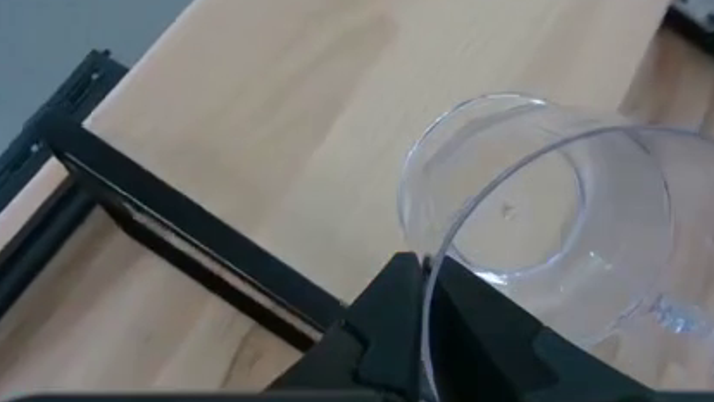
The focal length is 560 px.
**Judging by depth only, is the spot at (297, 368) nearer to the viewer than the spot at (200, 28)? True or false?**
True.

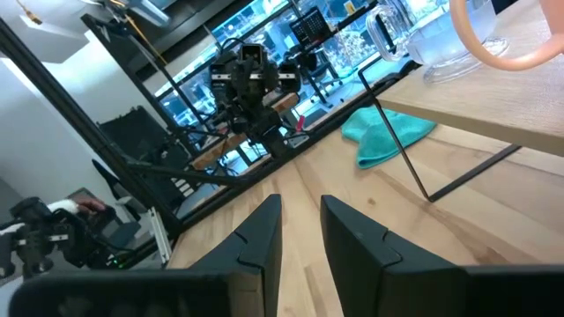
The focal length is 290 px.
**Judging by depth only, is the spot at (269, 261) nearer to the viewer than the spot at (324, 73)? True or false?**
True.

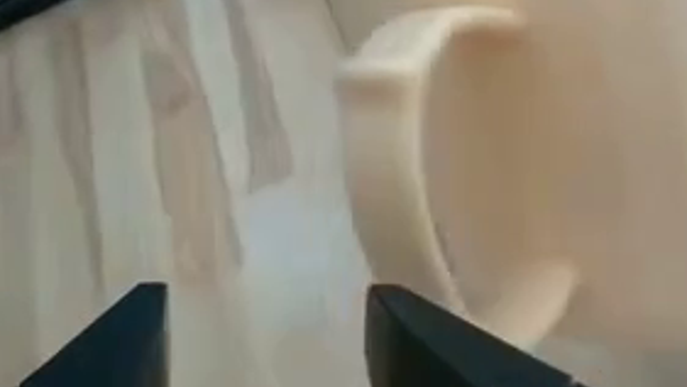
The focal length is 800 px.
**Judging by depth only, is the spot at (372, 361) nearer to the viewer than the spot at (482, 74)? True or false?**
True.

